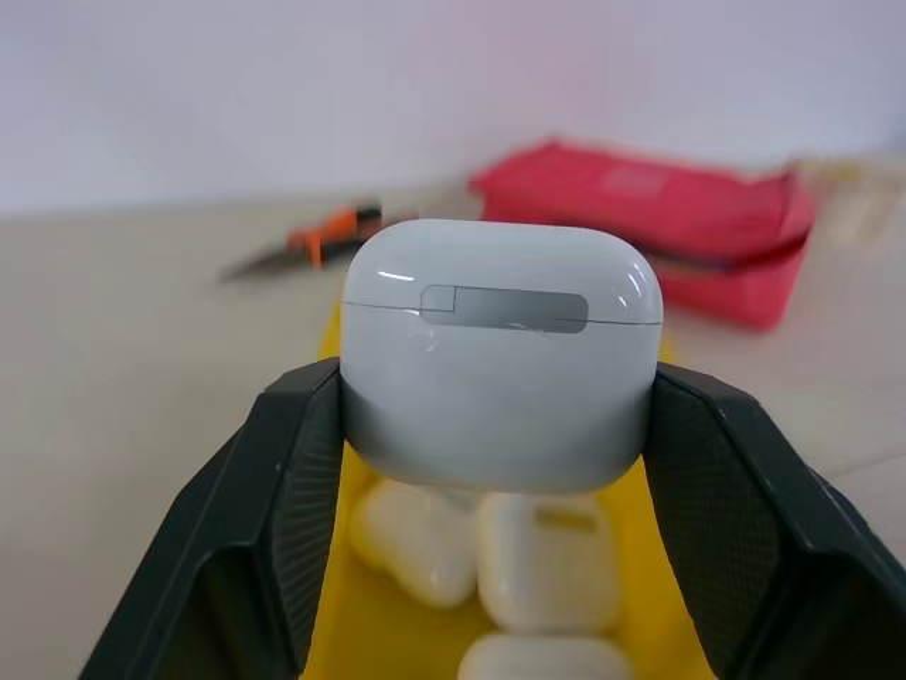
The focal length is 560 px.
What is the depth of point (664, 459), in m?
0.086
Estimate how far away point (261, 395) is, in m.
0.078
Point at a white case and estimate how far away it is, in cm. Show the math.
Pixel: (499, 360)
Edges: (343, 347), (655, 366)
Size in pixels = sqrt((655 - 343)^2 + (366 - 347)^2) = 313 px
True size ≈ 4.8 cm
Distance = focal length * true size / size in pixels = 560 * 4.8 / 313 = 8.6 cm
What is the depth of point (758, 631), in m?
0.062
